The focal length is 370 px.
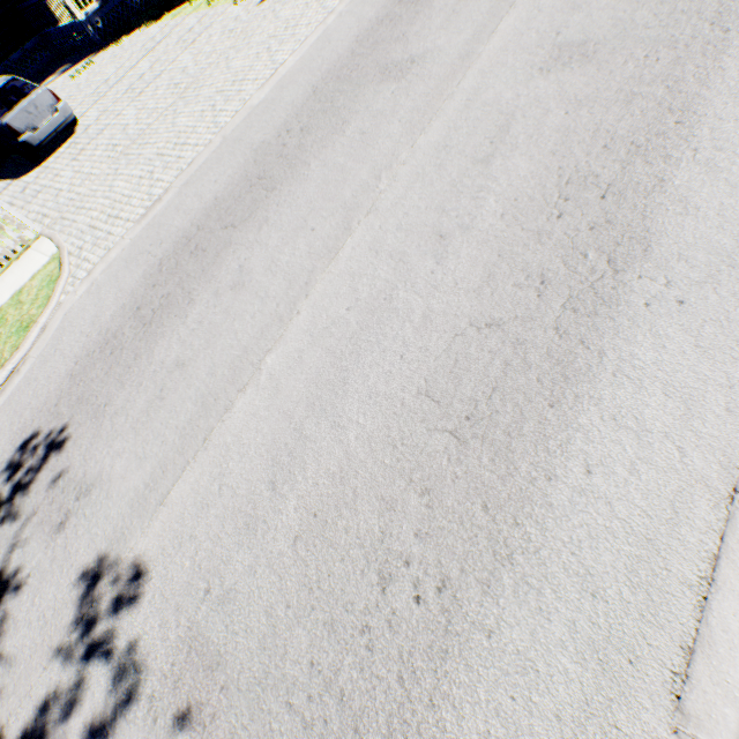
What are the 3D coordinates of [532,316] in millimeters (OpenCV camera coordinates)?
(1473, -473, 3330)

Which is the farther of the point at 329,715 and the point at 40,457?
the point at 40,457

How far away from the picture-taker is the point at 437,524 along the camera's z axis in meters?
2.80

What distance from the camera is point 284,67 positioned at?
800 centimetres

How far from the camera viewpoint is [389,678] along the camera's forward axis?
247cm

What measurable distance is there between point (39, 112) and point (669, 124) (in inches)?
584

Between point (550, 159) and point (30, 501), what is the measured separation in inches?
286

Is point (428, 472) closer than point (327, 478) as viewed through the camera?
Yes

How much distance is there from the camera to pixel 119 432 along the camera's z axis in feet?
14.6

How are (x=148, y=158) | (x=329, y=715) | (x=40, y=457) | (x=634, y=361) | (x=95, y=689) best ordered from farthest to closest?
(x=148, y=158) → (x=40, y=457) → (x=95, y=689) → (x=634, y=361) → (x=329, y=715)

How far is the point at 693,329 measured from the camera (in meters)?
2.84

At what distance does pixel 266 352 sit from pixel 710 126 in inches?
200

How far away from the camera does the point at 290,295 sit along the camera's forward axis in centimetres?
454

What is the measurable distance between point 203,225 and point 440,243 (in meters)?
4.10

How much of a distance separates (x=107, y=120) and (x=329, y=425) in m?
12.9

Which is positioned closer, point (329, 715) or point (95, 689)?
point (329, 715)

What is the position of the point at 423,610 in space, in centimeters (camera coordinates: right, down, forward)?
(38, 168, 258)

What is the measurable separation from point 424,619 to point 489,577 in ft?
1.75

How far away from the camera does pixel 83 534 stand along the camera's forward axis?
3.92 m

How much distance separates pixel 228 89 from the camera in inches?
331

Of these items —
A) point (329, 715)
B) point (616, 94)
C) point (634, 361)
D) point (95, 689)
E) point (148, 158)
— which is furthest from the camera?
point (148, 158)

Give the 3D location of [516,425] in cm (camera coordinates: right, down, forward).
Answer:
(117, 45, 294)

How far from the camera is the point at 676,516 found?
236cm
